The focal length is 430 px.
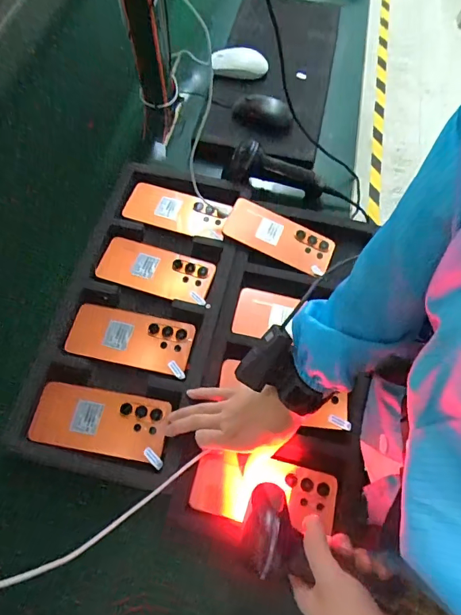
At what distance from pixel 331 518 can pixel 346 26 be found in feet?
3.196

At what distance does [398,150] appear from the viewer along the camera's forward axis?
1.689m

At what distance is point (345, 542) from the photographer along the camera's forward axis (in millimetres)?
405

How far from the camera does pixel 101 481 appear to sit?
51.5 centimetres

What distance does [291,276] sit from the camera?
64.5 cm

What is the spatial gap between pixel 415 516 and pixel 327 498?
0.248 metres

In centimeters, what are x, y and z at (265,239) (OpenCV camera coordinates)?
(5.3, -10.3, 65.8)

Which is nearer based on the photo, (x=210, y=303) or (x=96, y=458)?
(x=96, y=458)

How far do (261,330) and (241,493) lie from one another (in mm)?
214

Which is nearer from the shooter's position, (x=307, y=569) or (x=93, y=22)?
(x=307, y=569)

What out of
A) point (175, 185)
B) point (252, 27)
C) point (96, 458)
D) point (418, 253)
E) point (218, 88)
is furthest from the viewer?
point (252, 27)

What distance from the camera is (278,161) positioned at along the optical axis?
2.316 ft

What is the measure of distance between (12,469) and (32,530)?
3.03 inches

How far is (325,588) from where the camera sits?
0.367 meters

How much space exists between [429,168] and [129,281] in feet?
1.453

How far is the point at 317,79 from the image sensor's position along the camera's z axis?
830mm

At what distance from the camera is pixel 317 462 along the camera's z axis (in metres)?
0.547

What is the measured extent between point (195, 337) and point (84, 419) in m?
0.179

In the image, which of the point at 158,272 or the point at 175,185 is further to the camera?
the point at 175,185

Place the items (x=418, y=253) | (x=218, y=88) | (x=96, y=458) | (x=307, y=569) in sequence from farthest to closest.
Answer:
(x=218, y=88) > (x=96, y=458) > (x=307, y=569) > (x=418, y=253)

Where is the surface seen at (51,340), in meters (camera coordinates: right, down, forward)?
(-0.242, 0.045, 0.585)

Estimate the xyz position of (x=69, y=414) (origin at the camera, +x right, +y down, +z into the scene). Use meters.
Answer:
(-0.207, 0.138, 0.555)

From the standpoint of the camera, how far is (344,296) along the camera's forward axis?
15.43 inches
